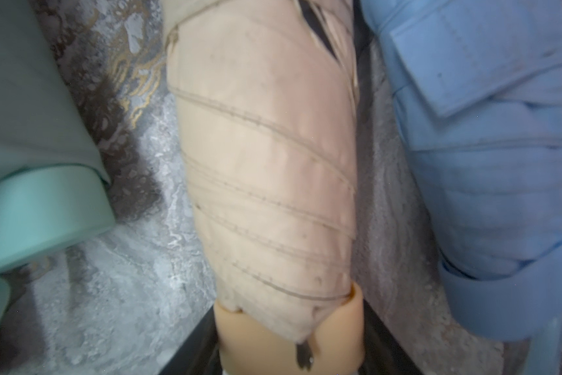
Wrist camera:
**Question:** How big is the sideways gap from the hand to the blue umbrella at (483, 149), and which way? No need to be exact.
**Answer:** 6 cm to the right.

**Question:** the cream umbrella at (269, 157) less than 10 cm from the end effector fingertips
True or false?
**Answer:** True.

